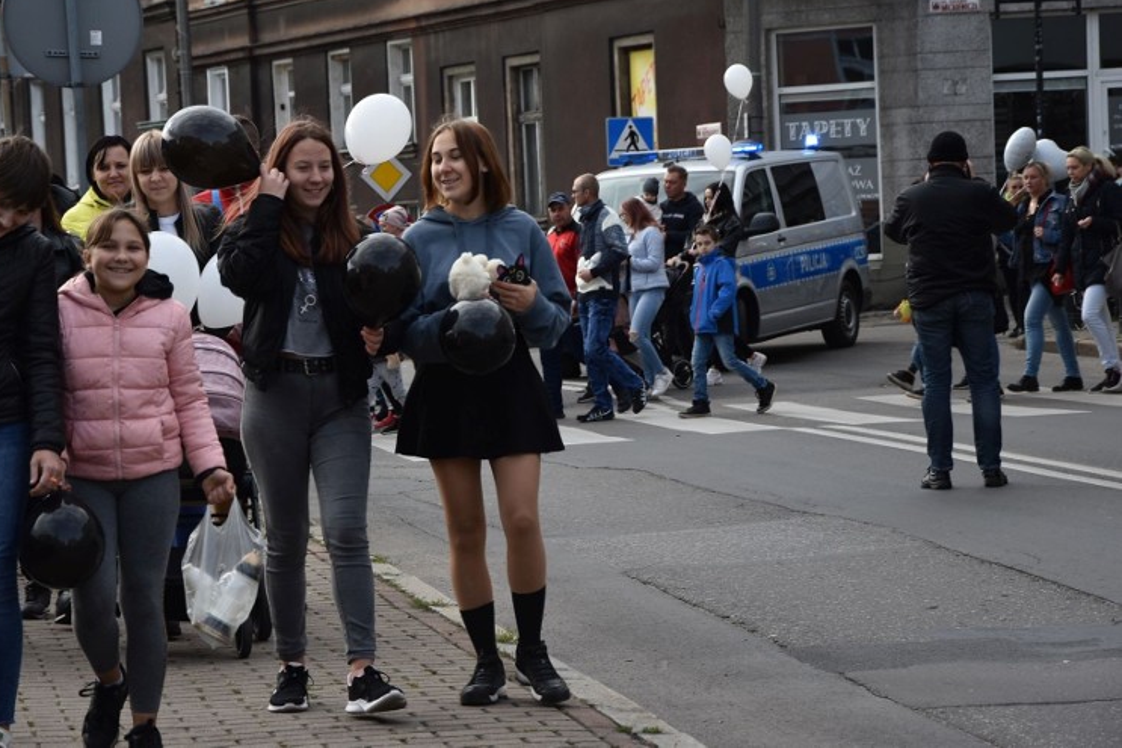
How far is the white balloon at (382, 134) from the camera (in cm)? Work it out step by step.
Endpoints: (378, 93), (378, 165)
Physical size ≈ 27.5 cm
Size in pixels = 165 − 93 = 72 px
Focal length ≈ 2130 px
Depth = focal length × physical size / size in pixels = 2130 × 27.5 / 72 = 813.5 cm
